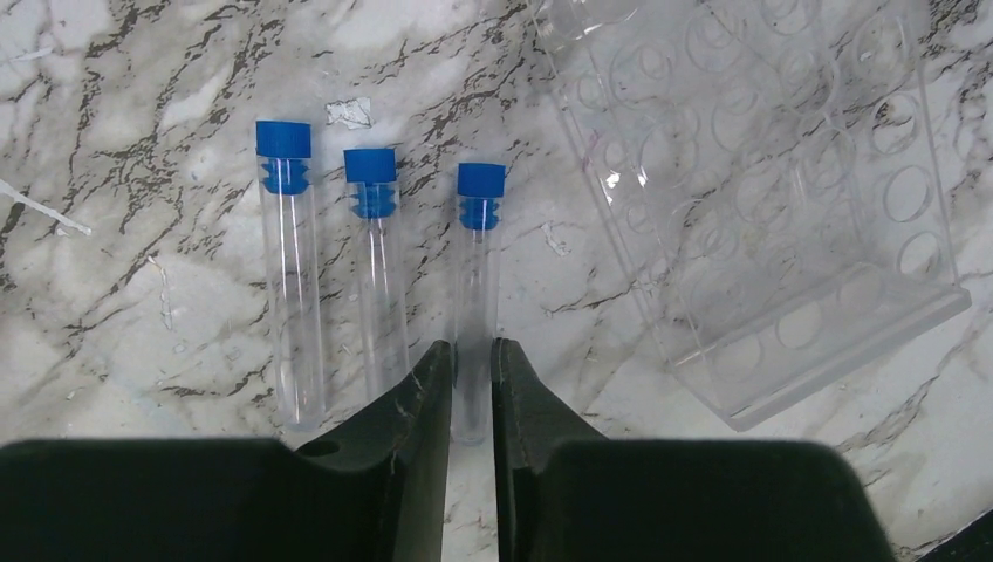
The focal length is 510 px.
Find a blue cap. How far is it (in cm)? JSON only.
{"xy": [280, 137], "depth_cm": 11.9}
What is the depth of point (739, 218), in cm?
15.7
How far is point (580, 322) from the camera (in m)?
0.158
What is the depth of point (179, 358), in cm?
13.9
